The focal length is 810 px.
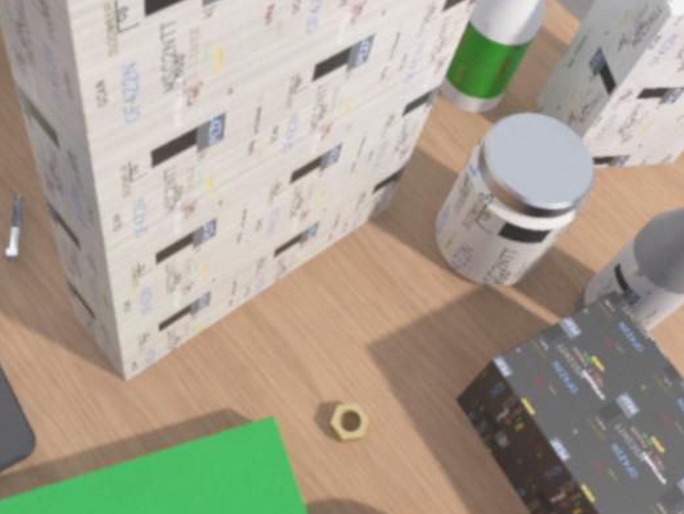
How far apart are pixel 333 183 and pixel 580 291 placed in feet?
0.661

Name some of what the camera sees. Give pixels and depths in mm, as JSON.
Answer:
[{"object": "jar", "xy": [514, 198], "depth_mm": 444}, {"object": "box", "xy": [666, 46], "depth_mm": 475}, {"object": "nut", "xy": [353, 412], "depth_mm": 463}, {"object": "bottle", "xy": [498, 31], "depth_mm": 525}]

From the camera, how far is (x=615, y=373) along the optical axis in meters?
0.436

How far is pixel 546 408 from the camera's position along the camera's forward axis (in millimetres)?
419

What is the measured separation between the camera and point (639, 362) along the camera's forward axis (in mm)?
442

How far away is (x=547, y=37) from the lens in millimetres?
647

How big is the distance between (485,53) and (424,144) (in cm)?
7.5

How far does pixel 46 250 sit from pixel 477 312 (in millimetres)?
266

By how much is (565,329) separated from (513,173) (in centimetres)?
9.1

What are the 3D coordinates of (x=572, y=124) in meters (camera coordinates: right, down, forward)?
(0.161, -0.092, 0.562)

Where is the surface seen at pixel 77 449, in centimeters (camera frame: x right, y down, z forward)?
(-14.0, 10.2, 43.4)

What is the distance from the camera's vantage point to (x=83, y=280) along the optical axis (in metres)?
0.394

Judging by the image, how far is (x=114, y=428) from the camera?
442 mm

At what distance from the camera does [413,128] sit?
0.458 m

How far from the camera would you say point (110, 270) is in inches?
13.34
